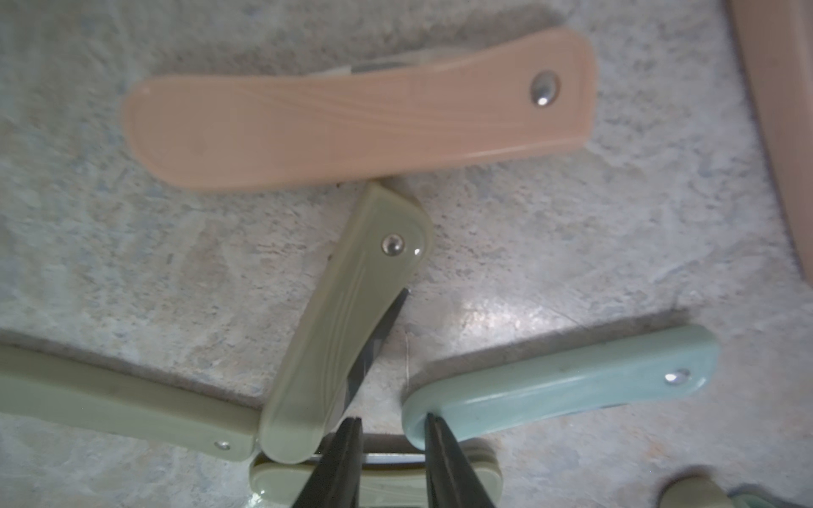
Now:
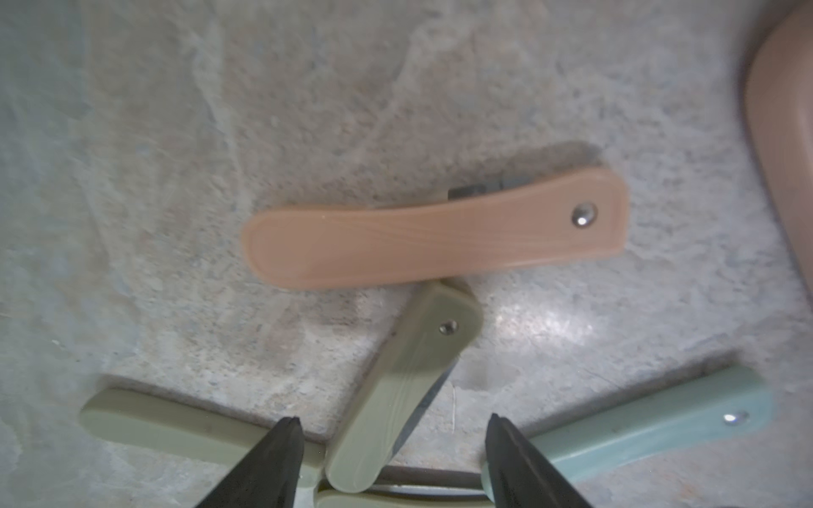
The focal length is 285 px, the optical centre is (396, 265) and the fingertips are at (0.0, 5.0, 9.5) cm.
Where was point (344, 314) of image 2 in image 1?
[273, 240]
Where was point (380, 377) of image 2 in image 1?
[313, 316]
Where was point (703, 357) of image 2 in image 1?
[674, 291]
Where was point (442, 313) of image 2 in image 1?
[384, 226]
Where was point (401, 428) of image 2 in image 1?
[342, 383]
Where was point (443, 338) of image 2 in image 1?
[386, 260]
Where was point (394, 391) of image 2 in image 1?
[330, 334]
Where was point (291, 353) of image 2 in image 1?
[213, 293]
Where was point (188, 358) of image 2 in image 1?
[85, 301]
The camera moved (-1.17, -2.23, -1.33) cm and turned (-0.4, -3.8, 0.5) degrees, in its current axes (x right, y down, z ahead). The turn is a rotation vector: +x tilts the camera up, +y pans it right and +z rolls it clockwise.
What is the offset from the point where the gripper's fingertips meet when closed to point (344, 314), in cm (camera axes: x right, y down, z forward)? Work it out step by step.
In image 1: (273, 240)
Lens distortion: small
Corrected for the turn = (273, 240) rotated by (0.4, 3.8, -0.5) degrees = (295, 240)
Disparity in y = 240 - 314 = -74 px
Pixels from centre = 240 - 265 = -25 px
Depth = (focal length × move down - pixels from centre × move ahead) / disparity = (285 × (-2.23) - (-25) × (-1.33)) / (-74) = (-635.55 - 33.25) / (-74) = -668.8 / (-74) = 9.0 cm
Right of the camera = (x - centre x) × depth / focal length = (344 - 396) × 9.0 / 285 = -1.6 cm
Down from the camera = (y - centre y) × depth / focal length = (314 - 265) × 9.0 / 285 = 1.5 cm
From the fingertips = (right, down, depth) - fingertips = (-1.6, 1.5, 9.0) - (0.0, 5.0, 9.5) = (-1.6, -3.5, -0.5) cm
Would the fingertips close on that exact spot? no
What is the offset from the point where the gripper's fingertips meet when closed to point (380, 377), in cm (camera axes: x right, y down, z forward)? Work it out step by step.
In image 1: (313, 316)
Lens distortion: small
Corrected for the turn = (313, 316) rotated by (0.4, 3.8, -0.5) degrees = (334, 314)
Disparity in y = 314 - 377 = -63 px
Pixels from centre = 314 - 265 = 49 px
Depth = (focal length × move down - pixels from centre × move ahead) / disparity = (285 × (-2.23) - 49 × (-1.33)) / (-63) = (-635.55 - (-65.17)) / (-63) = -570.38 / (-63) = 9.1 cm
Right of the camera ≈ -0.5 cm
Down from the camera ≈ 3.3 cm
From the fingertips = (right, down, depth) - fingertips = (-0.5, 3.3, 9.1) - (0.0, 5.0, 9.5) = (-0.5, -1.7, -0.4) cm
Would the fingertips close on that exact spot? maybe
